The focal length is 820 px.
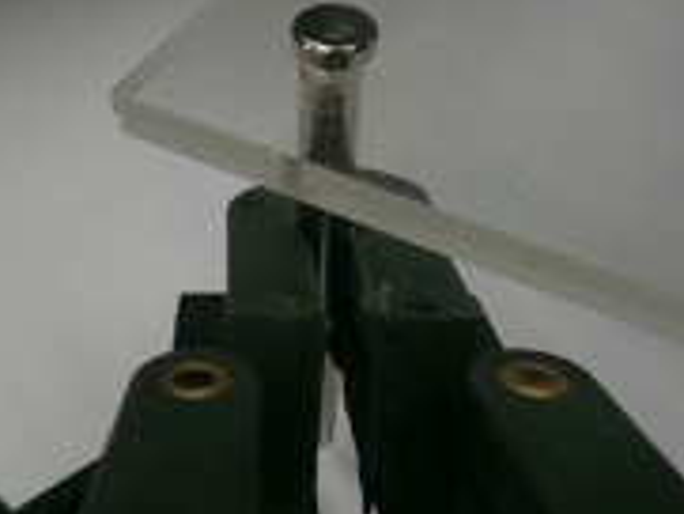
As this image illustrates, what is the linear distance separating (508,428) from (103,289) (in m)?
0.101

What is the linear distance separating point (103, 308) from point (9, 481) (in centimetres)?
3.4

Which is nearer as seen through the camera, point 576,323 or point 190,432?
point 190,432

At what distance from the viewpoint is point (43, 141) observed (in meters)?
0.174

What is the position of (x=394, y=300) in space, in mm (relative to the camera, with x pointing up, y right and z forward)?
(-4, 5, 80)

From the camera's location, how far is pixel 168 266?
0.504 ft

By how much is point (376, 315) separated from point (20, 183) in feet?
0.378

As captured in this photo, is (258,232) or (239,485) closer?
(239,485)

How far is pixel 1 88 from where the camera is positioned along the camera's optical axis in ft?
0.604

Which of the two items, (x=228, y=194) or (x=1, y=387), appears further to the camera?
(x=228, y=194)

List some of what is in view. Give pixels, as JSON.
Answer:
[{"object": "standoff pin", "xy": [330, 88]}]

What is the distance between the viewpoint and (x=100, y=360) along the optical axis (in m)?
0.144

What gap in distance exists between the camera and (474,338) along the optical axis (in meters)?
0.079

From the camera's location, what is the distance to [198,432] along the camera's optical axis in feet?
0.216

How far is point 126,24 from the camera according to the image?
194mm

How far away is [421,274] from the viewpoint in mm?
86

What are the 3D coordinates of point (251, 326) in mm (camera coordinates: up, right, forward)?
(-7, -9, 78)
